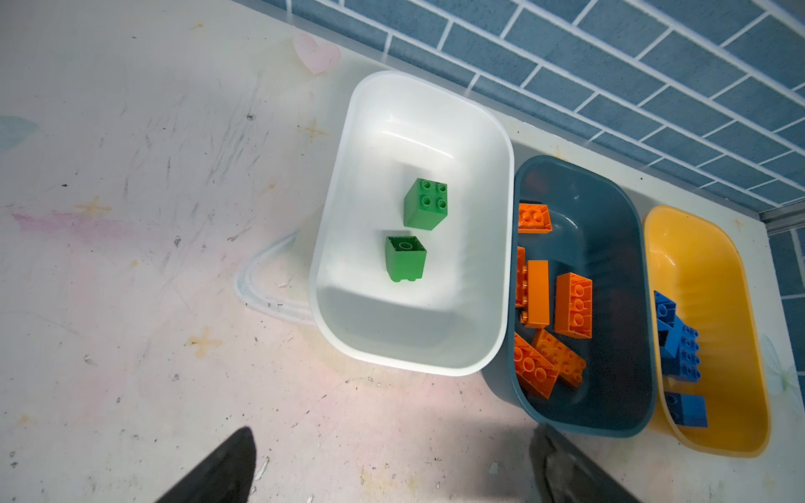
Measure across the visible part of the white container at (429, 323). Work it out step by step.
Actual size ≈ 16.5 cm
Edge pixels: (325, 205), (510, 242)
Size in the image = √((510 - 325)² + (242 - 205)²) = 189 px
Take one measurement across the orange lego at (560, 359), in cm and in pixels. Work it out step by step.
Actual size ≈ 6.5 cm
Edge pixels: (535, 339), (582, 376)
Size in the image = √((582 - 535)² + (376 - 339)²) = 60 px
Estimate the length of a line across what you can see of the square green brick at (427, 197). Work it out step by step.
Actual size ≈ 4.8 cm
Edge pixels: (422, 229), (430, 180)
Size in the image = √((430 - 422)² + (229 - 180)²) = 50 px
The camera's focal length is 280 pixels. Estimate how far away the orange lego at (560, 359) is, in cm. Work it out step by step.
Depth = focal length × actual size / size in the image = 280 × 6.5 / 60 = 30.3 cm
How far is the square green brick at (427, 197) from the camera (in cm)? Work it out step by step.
Depth = focal length × actual size / size in the image = 280 × 4.8 / 50 = 26.9 cm
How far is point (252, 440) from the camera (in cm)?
9.1
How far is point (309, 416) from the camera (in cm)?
24.3
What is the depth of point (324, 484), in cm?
23.6
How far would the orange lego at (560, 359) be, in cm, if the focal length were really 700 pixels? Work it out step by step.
Depth = focal length × actual size / size in the image = 700 × 6.5 / 60 = 75.8 cm
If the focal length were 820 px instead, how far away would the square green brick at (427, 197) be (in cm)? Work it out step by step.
Depth = focal length × actual size / size in the image = 820 × 4.8 / 50 = 78.7 cm
